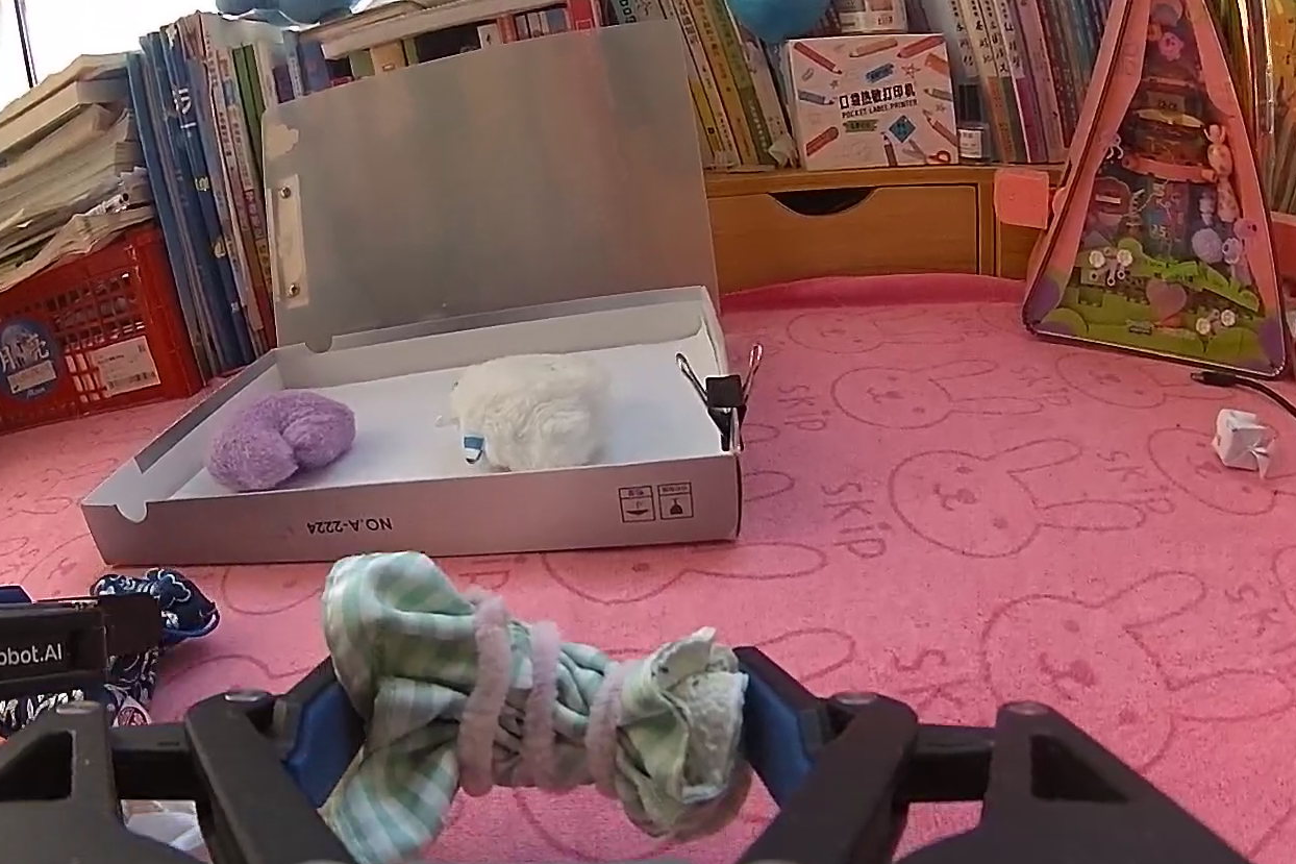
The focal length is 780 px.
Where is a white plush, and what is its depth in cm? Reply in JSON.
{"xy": [538, 413], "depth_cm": 32.7}
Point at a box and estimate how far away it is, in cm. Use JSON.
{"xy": [873, 97], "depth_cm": 45.6}
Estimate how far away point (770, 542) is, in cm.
27.5
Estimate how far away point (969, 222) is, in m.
0.471
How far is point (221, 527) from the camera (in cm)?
31.0
